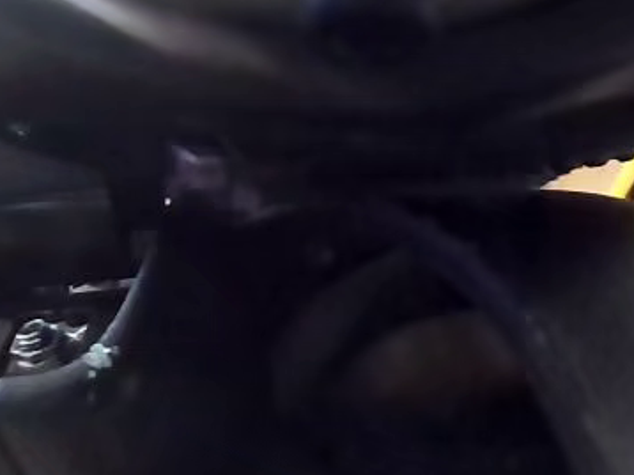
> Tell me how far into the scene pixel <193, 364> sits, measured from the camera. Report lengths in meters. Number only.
0.064
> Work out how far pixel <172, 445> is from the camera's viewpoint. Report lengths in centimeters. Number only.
6.2
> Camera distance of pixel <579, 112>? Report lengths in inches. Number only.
2.3
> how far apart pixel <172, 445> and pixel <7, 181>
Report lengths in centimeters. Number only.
3.8
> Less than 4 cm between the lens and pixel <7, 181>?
no
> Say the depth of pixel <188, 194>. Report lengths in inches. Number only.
2.6
